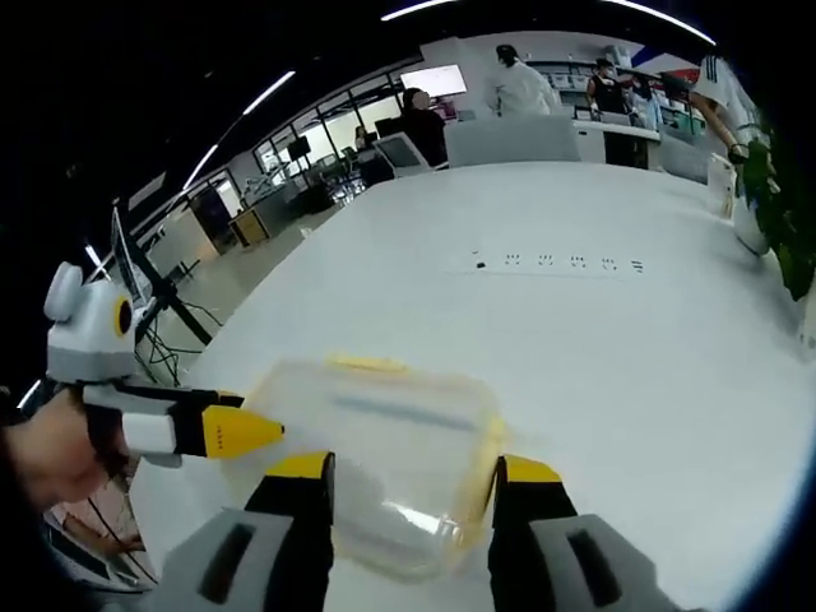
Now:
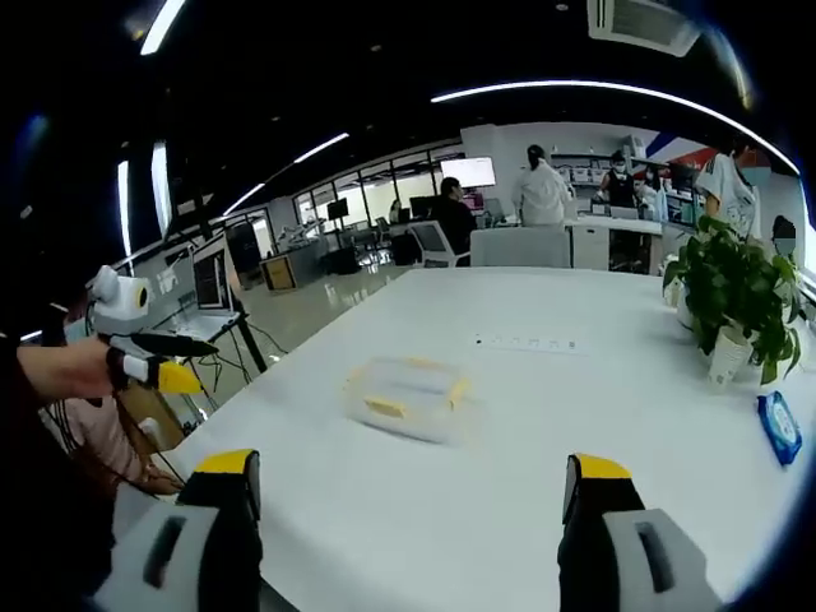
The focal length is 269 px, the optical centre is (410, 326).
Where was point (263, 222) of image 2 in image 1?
[227, 183]
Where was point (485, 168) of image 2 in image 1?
[452, 76]
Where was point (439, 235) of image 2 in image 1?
[408, 147]
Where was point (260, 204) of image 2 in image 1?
[220, 166]
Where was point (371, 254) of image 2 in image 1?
[344, 186]
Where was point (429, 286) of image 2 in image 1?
[400, 196]
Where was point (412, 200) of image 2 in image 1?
[377, 124]
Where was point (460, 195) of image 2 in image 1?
[428, 104]
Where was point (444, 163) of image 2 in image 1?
[405, 76]
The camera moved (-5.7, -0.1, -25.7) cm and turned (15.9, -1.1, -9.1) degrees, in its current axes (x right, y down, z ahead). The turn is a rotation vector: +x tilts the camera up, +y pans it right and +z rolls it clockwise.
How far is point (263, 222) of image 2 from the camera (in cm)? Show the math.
Same point in image 1: (227, 183)
Lens distortion: too large to triangulate
Depth ≈ 574.3 cm
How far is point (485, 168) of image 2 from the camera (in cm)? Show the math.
Same point in image 1: (452, 76)
Lens distortion: too large to triangulate
Depth ≈ 268.3 cm
